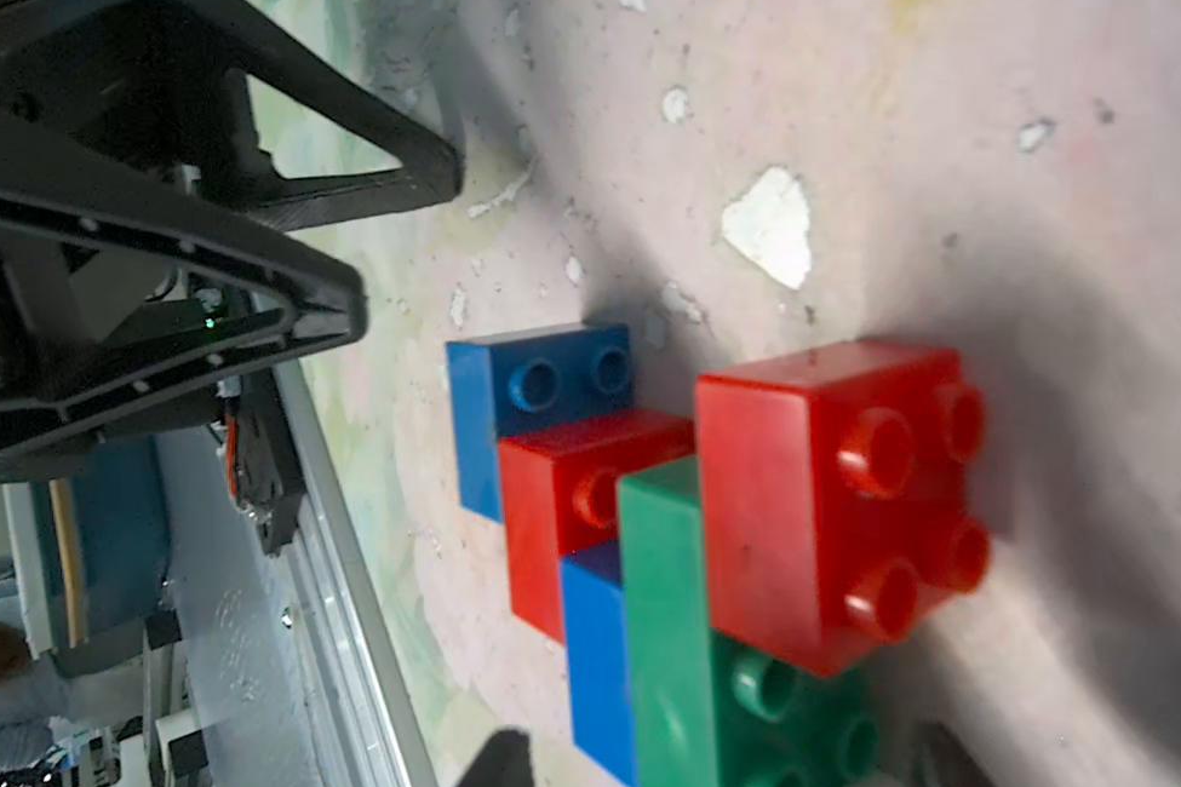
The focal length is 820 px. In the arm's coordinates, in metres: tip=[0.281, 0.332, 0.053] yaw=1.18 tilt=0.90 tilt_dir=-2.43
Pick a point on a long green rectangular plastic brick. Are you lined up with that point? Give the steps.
Long green rectangular plastic brick: pixel (669, 650)
Spot straight below the gripper: (781, 701)
Offset right in the picture ~ -0.014 m
Offset up in the picture ~ 0.003 m
Picture right, in the arm's axes = (cos(yaw), sin(yaw)) = (cos(1.18), sin(1.18)) = (0.381, 0.925)
Picture up, in the arm's axes = (-sin(yaw), cos(yaw)) = (-0.925, 0.381)
Move = offset right * picture right + offset up * picture up = -0.014 * (0.381, 0.925) + 0.003 * (-0.925, 0.381) = (-0.008, -0.012) m
New position = tip + move = (0.281, 0.332) + (-0.008, -0.012) = (0.273, 0.320) m
Distance to move = sqrt((-0.008)**2 + (-0.012)**2) = 0.014 m
Lined up (within 0.02 m)? 0.014 < 0.02, so yes
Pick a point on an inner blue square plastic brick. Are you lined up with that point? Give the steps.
Inner blue square plastic brick: pixel (598, 672)
Spot straight below the gripper: (781, 701)
Offset right in the picture ~ -0.034 m
Offset up in the picture ~ -0.010 m, after correcting for the viewing angle (in raw pixels, the point is above the landing spot)
Picture right, in the arm's axes = (cos(yaw), sin(yaw)) = (cos(1.18), sin(1.18)) = (0.381, 0.925)
Picture up, in the arm's axes = (-sin(yaw), cos(yaw)) = (-0.925, 0.381)
Move = offset right * picture right + offset up * picture up = -0.034 * (0.381, 0.925) + (-0.010) * (-0.925, 0.381) = (-0.004, -0.035) m
New position = tip + move = (0.281, 0.332) + (-0.004, -0.035) = (0.277, 0.297) m
Distance to move = sqrt((-0.004)**2 + (-0.035)**2) = 0.035 m
Lined up (within 0.02 m)? 0.035 >= 0.02, so no
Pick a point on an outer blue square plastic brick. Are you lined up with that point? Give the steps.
Outer blue square plastic brick: pixel (533, 379)
Spot straight below the gripper: (781, 701)
Offset right in the picture ~ -0.066 m
Offset up in the picture ~ 0.028 m
Picture right, in the arm's axes = (cos(yaw), sin(yaw)) = (cos(1.18), sin(1.18)) = (0.381, 0.925)
Picture up, in the arm's axes = (-sin(yaw), cos(yaw)) = (-0.925, 0.381)
Move = offset right * picture right + offset up * picture up = -0.066 * (0.381, 0.925) + 0.028 * (-0.925, 0.381) = (-0.051, -0.050) m
New position = tip + move = (0.281, 0.332) + (-0.051, -0.050) = (0.230, 0.282) m
Distance to move = sqrt((-0.051)**2 + (-0.050)**2) = 0.071 m
Lined up (within 0.02 m)? 0.071 >= 0.02, so no
